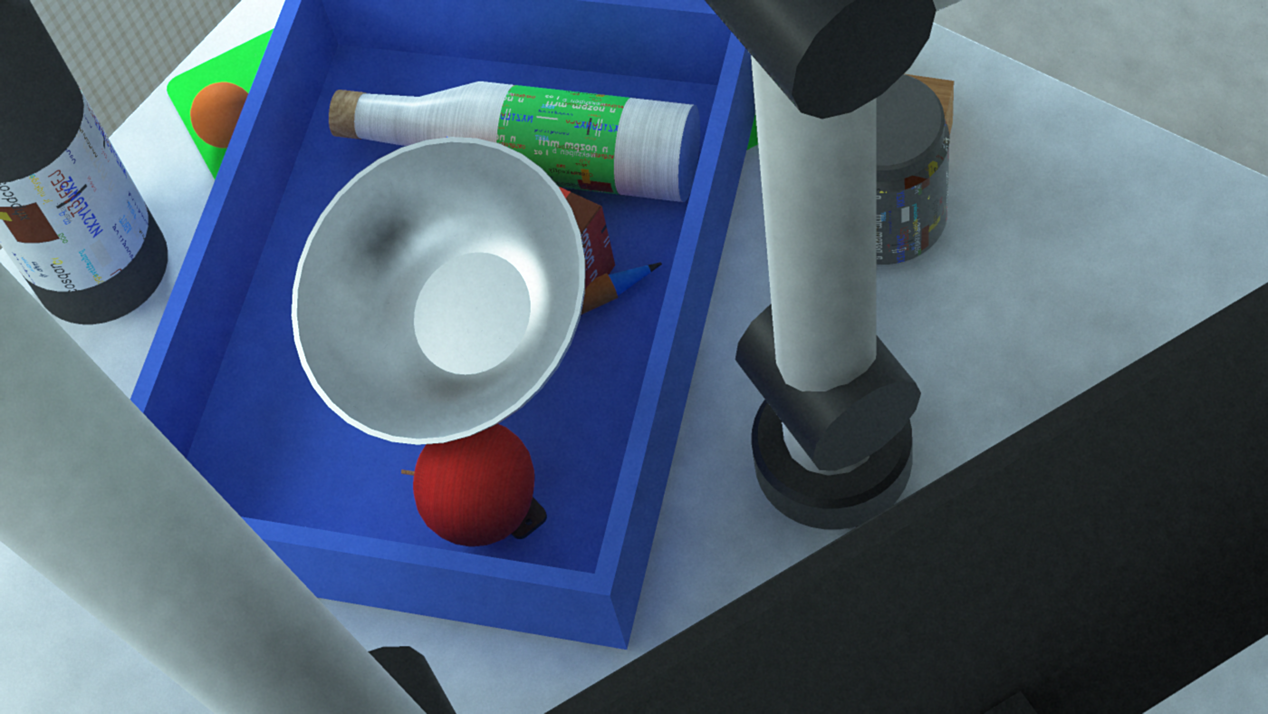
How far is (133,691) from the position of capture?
3.784 ft

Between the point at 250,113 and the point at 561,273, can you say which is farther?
the point at 250,113

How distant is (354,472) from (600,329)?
170 mm

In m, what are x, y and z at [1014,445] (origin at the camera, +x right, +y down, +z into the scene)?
(0.117, 0.027, 0.622)

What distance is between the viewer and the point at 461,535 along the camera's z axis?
1123 millimetres

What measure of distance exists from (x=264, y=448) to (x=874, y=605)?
641 millimetres

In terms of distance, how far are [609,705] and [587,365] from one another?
631mm

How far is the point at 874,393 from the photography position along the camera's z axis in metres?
1.05

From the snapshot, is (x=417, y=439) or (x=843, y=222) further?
(x=417, y=439)

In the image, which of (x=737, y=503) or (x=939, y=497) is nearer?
(x=939, y=497)

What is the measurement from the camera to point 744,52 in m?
1.24

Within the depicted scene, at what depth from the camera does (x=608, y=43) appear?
130.2cm

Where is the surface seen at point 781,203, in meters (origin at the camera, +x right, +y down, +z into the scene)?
(0.066, -0.069, 0.919)

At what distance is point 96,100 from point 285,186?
57.3 cm

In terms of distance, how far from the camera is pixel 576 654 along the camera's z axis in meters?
1.13

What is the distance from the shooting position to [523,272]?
1.17 m

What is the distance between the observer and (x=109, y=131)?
1.85 metres
